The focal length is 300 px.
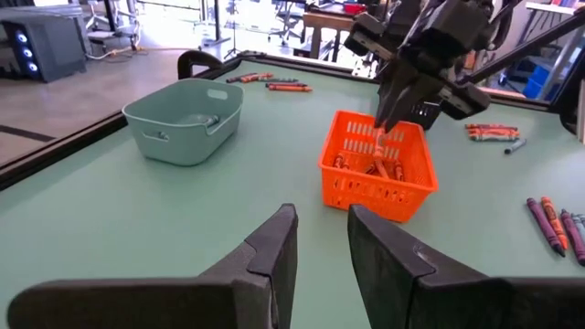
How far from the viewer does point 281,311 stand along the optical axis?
0.072 metres

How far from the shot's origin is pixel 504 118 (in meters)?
0.631

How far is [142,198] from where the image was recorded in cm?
32.8

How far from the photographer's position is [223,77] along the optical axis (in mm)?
668

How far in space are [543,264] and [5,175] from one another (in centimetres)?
57.4

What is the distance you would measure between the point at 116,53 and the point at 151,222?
373.6cm

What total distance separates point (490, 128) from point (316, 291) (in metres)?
0.484

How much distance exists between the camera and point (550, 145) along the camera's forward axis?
0.534 metres

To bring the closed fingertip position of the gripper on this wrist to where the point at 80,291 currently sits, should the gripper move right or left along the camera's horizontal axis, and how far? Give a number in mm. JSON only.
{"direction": "left", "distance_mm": 36}

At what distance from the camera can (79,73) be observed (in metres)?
2.700

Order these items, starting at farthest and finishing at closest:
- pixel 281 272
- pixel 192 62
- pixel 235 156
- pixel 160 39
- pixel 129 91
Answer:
pixel 160 39 > pixel 129 91 > pixel 192 62 > pixel 235 156 > pixel 281 272

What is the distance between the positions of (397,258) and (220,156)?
365mm

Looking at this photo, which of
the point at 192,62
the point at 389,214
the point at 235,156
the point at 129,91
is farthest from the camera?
the point at 129,91

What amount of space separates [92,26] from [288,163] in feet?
13.521

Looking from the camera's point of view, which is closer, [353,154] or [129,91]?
[353,154]

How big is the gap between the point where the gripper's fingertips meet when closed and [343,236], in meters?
0.207

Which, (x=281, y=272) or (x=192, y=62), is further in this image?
(x=192, y=62)

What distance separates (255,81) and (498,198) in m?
0.522

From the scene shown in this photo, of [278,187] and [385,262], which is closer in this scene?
[385,262]

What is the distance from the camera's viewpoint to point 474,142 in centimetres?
52.3

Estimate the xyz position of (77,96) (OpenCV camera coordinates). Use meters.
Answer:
(-1.684, -0.546, 2.262)

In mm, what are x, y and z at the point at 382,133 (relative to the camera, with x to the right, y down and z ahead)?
(120, -46, 407)

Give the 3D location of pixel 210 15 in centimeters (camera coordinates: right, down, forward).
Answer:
(-103.4, -186.2, 360.0)

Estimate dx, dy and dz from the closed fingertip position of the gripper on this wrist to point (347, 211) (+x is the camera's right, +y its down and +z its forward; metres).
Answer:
(0.050, 0.032, 0.227)

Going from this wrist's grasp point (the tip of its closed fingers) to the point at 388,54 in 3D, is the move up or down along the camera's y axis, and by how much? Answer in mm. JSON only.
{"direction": "up", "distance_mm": 153}

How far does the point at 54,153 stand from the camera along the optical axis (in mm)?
359

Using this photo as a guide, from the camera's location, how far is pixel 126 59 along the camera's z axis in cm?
321.8
